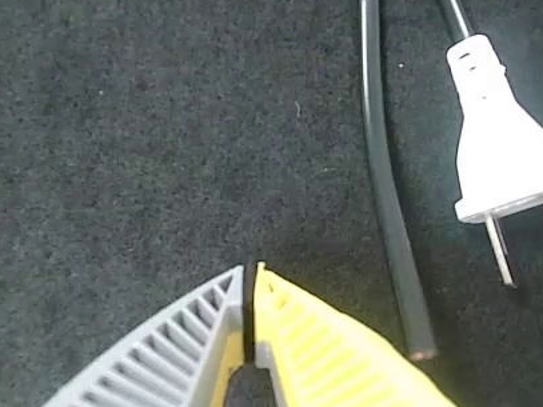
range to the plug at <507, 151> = 5 inches.
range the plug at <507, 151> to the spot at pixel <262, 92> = 2 inches.
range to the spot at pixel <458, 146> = 5 inches.
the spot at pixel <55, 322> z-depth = 6 inches.
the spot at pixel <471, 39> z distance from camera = 5 inches.
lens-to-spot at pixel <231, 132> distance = 6 inches.
